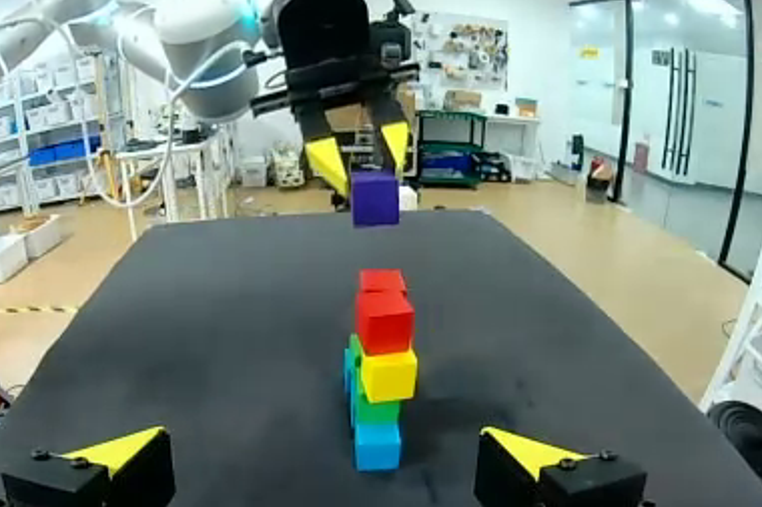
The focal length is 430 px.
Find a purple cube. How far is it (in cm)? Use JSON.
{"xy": [373, 197], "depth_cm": 25.8}
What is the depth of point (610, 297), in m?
2.053
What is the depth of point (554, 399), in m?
0.341
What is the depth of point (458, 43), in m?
3.930
